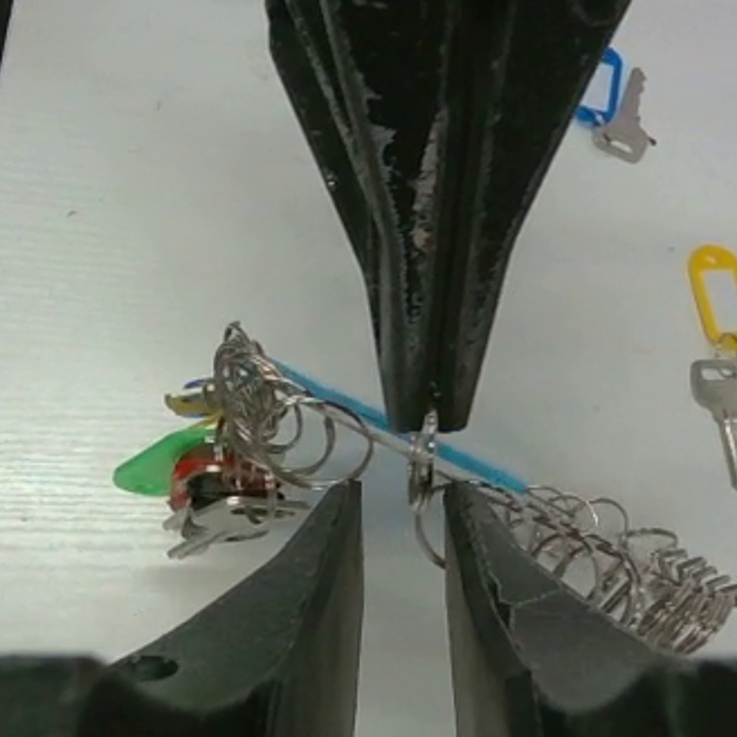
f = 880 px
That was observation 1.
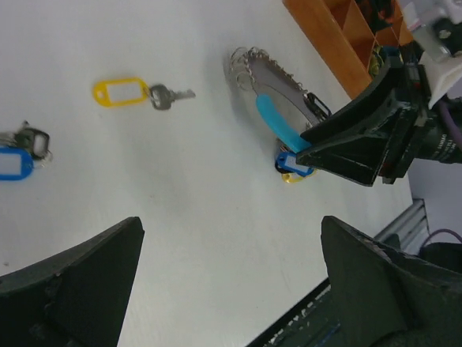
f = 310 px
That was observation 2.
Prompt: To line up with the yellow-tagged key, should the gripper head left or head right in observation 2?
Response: Left

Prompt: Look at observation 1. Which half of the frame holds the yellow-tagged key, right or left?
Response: Right

